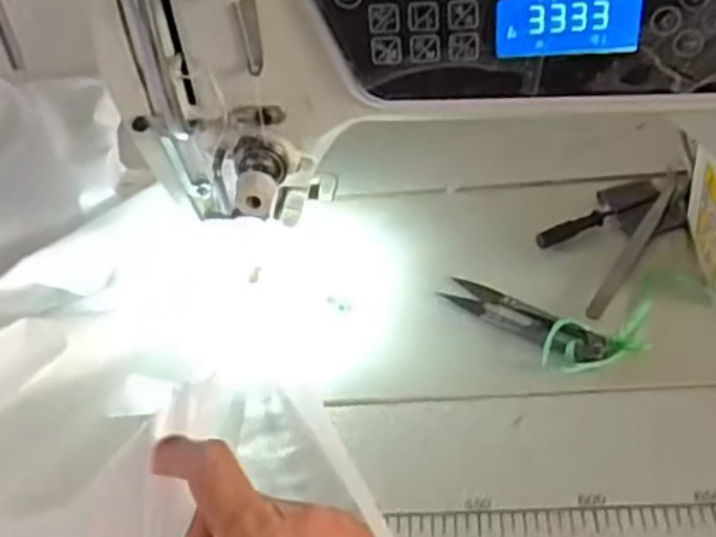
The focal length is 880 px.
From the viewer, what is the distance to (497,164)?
1.884 feet

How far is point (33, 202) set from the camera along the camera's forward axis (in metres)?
0.537

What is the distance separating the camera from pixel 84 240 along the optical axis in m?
0.509

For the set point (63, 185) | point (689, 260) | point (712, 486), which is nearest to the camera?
point (712, 486)

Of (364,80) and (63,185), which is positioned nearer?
(364,80)

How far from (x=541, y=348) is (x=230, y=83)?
7.89 inches

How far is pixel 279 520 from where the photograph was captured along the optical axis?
312 mm

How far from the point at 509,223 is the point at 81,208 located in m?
0.258

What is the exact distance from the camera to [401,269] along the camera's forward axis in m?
0.510

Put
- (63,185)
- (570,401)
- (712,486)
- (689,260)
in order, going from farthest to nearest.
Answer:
(63,185)
(689,260)
(570,401)
(712,486)

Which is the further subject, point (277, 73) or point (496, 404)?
point (496, 404)

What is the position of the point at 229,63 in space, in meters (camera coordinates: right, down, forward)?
(-0.055, -0.087, 0.375)

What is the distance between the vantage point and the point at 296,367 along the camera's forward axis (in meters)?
0.461

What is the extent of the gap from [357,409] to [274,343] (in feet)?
0.218

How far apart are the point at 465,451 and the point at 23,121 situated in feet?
1.161

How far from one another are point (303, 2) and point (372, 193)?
228 mm

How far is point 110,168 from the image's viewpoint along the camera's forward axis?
55.7 centimetres

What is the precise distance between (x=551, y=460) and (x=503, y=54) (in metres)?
0.183

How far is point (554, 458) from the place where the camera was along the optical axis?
403 mm

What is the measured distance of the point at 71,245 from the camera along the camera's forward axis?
50.6 cm

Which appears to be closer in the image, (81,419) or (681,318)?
(81,419)

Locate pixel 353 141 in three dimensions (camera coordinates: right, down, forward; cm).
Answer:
(-0.3, -8.7, 60.3)

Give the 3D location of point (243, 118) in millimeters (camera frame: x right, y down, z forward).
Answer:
(-51, -66, 392)
